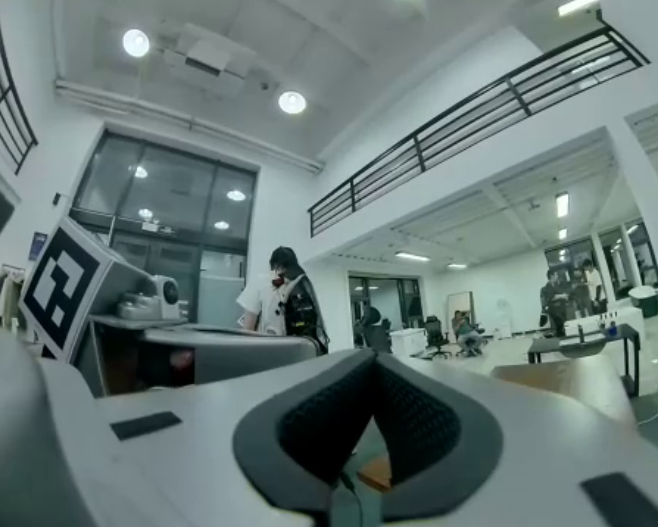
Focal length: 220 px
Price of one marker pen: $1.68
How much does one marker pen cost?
$1.68
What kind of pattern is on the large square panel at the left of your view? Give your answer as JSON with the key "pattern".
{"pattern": "black and white blocky marker"}
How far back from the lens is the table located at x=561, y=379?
About 0.50 m
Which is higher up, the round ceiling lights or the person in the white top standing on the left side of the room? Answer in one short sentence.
The round ceiling lights are above the person in the white top.
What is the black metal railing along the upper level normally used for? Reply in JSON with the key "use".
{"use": "keeping people from falling off the upper level"}
